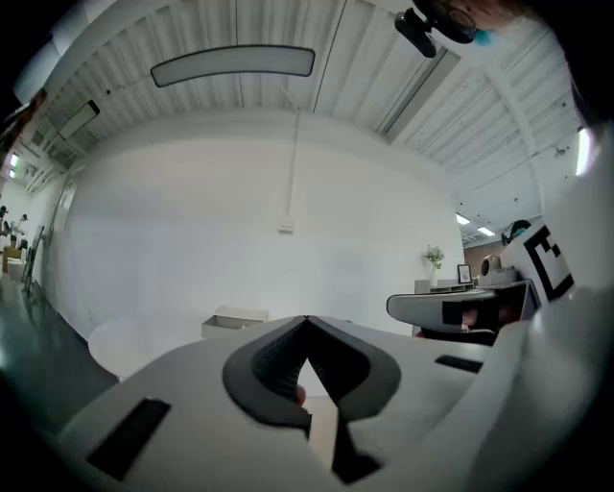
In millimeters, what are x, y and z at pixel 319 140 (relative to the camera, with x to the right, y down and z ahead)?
(120, -936, 1118)

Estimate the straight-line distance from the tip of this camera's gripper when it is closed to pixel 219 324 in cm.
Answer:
70.8

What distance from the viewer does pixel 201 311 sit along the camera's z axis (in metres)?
0.685

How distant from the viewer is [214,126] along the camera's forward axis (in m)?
0.980

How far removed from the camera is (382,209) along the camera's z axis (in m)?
1.059

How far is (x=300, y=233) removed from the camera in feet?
2.922

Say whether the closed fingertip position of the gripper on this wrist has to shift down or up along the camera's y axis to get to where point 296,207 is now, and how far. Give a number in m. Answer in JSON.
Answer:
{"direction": "up", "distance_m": 0.309}

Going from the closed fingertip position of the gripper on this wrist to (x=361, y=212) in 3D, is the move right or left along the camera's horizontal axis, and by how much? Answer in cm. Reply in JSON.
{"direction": "right", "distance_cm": 39.4}

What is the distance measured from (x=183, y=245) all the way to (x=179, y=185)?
1.541 ft

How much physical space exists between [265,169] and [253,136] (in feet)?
1.317

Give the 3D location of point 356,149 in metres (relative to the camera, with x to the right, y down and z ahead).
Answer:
(0.471, -0.912, 1.178)

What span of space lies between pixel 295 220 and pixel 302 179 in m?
0.331

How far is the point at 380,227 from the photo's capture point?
1016 mm

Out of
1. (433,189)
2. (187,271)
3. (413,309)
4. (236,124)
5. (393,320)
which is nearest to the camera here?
(413,309)

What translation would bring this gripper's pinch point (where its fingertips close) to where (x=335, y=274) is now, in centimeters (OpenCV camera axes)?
(17.0, 12.1, 76.3)

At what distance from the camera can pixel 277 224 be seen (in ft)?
2.880

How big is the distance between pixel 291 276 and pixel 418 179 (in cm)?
168.4

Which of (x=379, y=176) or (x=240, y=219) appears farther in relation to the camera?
(x=379, y=176)

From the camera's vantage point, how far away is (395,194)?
1.137 m

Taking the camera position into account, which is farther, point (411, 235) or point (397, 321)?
point (411, 235)

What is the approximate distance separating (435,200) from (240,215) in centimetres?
192.8

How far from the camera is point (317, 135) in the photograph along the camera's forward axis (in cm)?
113.3

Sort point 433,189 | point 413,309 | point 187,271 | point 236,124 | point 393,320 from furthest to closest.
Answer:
point 433,189
point 236,124
point 393,320
point 187,271
point 413,309

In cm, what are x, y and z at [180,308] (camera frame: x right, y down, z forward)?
(-74.5, 37.3, 66.0)

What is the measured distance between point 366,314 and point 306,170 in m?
1.092

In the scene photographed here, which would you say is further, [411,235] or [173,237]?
[411,235]

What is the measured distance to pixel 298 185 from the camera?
3.173 ft
